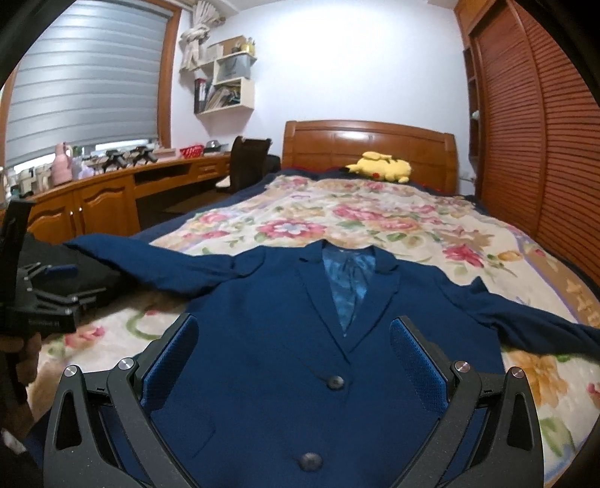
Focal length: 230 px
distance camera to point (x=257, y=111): 1.86 m
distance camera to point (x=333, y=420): 0.17 m
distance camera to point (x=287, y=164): 1.84 m
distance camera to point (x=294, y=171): 1.65 m
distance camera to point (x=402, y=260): 0.46 m
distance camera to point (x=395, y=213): 0.95 m
